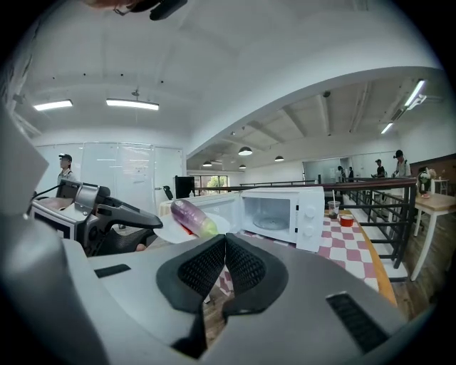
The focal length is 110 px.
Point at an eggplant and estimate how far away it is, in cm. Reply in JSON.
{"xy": [190, 218], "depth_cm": 19.9}
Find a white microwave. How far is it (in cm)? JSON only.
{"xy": [306, 213], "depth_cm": 34.3}
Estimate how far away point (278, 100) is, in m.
1.200
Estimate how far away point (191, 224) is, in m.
0.195
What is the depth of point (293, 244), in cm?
39.5
